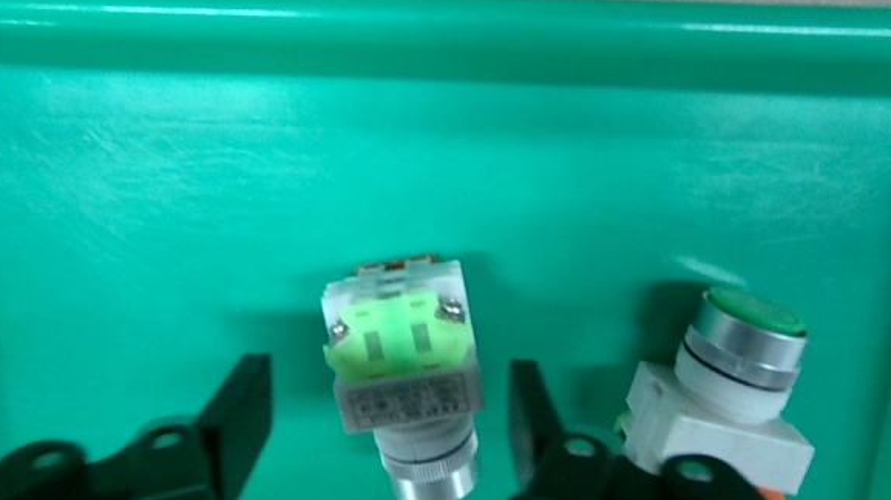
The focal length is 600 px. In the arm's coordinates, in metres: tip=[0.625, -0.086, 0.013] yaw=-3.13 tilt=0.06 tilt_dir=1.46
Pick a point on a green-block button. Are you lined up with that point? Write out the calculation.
Green-block button: at (408, 386)
Where the gripper would land: (388, 408)
Gap right in the picture ≈ 0.007 m
Gap up in the picture ≈ 0.014 m
Picture right, in the arm's axes = (cos(yaw), sin(yaw)) = (cos(-3.13), sin(-3.13)) = (-1.000, -0.012)
Picture up, in the arm's axes = (-sin(yaw), cos(yaw)) = (0.012, -1.000)
Move = gap right * picture right + gap up * picture up = 0.007 * (-1.000, -0.012) + 0.014 * (0.012, -1.000) = (-0.007, -0.014) m
Goal = tip + move = (0.625, -0.086) + (-0.007, -0.014) = (0.618, -0.100) m
Length of the move = sqrt((-0.007)^2 + (-0.014)^2) = 0.016 m
Lined up (within 0.02 m)? 0.016 < 0.02, so yes
